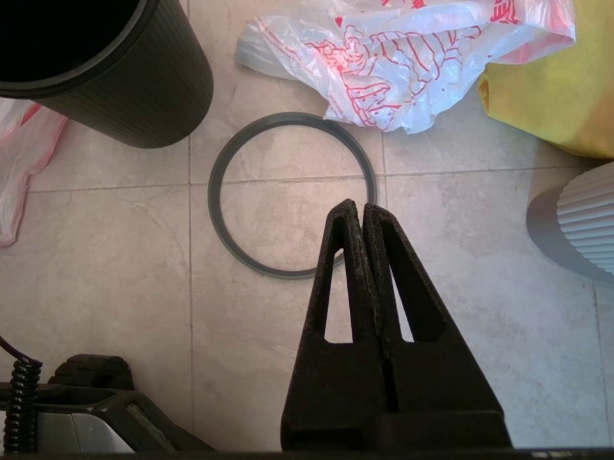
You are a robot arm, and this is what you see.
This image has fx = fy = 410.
Q1. Estimate the distance from the camera to the point at (490, 202). Use cm. Tell me briefly.
A1. That's 59.8 cm.

Q2. Estimate the distance from the camera to the point at (469, 68). Use cm. Tell me briefly.
A2. That's 44.1 cm.

Q3. Estimate the distance from the camera to the point at (31, 382). Use cm. Tell me briefly.
A3. That's 35.9 cm.

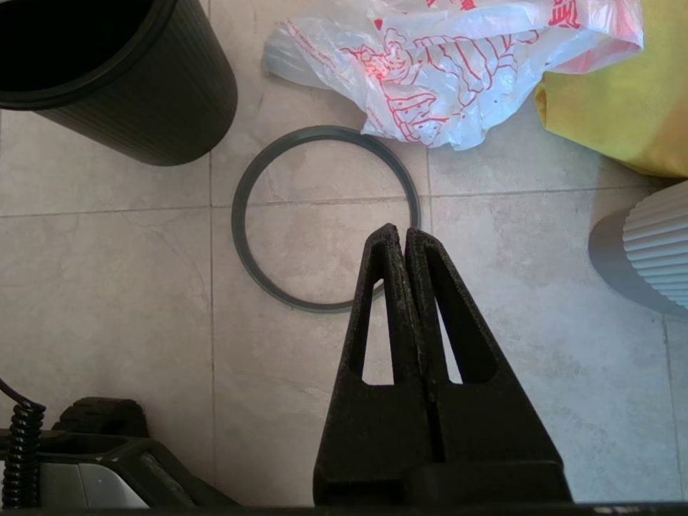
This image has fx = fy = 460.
Q4. Estimate the distance from the camera to the new bag located at (437, 79). Use cm. Tell me briefly.
A4. That's 51.3 cm.

Q5. Estimate the distance from the camera to the black ribbed bin located at (121, 94). Use cm. Tell me briefly.
A5. That's 41.9 cm.

Q6. Estimate the distance from the camera to the yellow fabric bag located at (681, 94). Use cm. Tell me briefly.
A6. That's 41.3 cm.

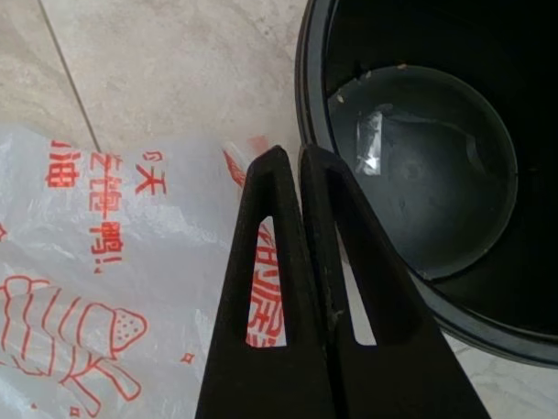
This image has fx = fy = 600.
Q7. Estimate the distance from the camera to the point at (51, 123). Use cm. Tell me briefly.
A7. That's 52.1 cm.

Q8. Estimate the distance from the camera to the point at (178, 211). Use cm. Tell me briefly.
A8. That's 37.7 cm.

Q9. Estimate the distance from the camera to the point at (97, 196). Use cm. Tell me briefly.
A9. That's 37.0 cm.

